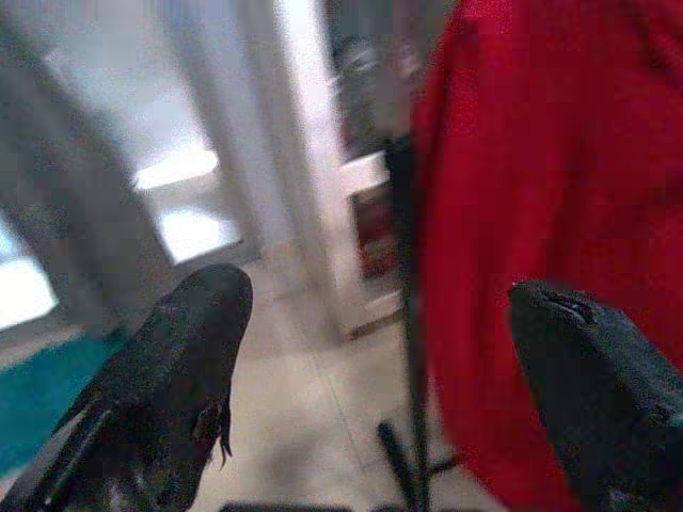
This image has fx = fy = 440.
Of the spot at (x=573, y=371) and the spot at (x=336, y=259), the one with the larger depth is the spot at (x=336, y=259).
Seen from the camera, the spot at (x=160, y=336) lies at a depth of 0.068 m.
In terms of distance to the camera, between the spot at (x=421, y=470) and the spot at (x=99, y=173) the larger belongs to the spot at (x=99, y=173).
The range from the camera to the spot at (x=88, y=241) is 0.859 m.
The estimated distance from the spot at (x=300, y=492) to the spot at (x=336, y=259) is 0.438 m.
As the crow flies, the spot at (x=160, y=336) to the spot at (x=88, y=241) is 0.930 m.
